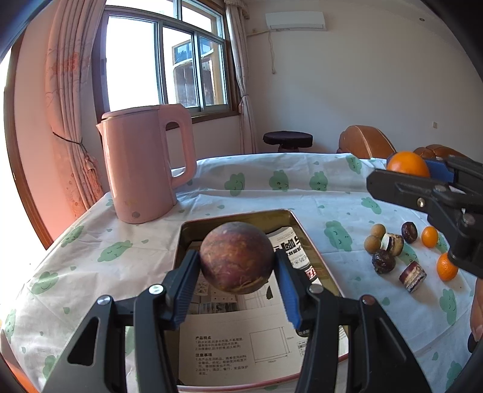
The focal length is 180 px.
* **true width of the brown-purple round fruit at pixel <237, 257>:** 1.7 inches
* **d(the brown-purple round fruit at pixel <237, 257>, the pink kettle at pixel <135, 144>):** 11.0 inches
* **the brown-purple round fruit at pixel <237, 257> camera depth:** 3.8 inches
